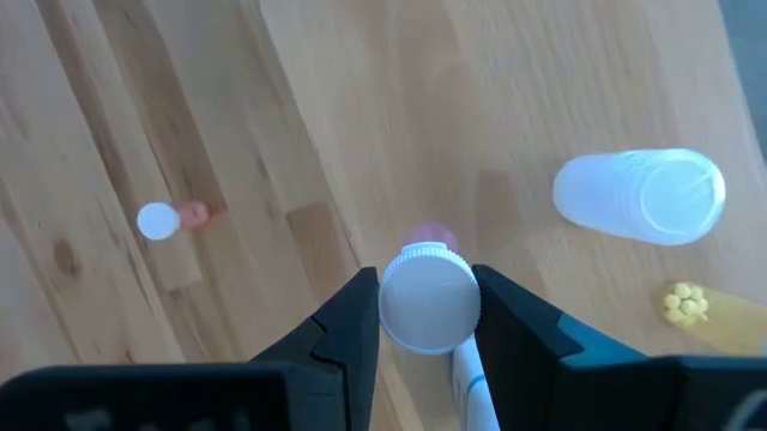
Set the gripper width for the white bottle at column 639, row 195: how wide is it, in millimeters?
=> 31
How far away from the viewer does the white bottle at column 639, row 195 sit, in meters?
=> 0.126
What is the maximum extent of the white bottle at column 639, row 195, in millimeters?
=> 66
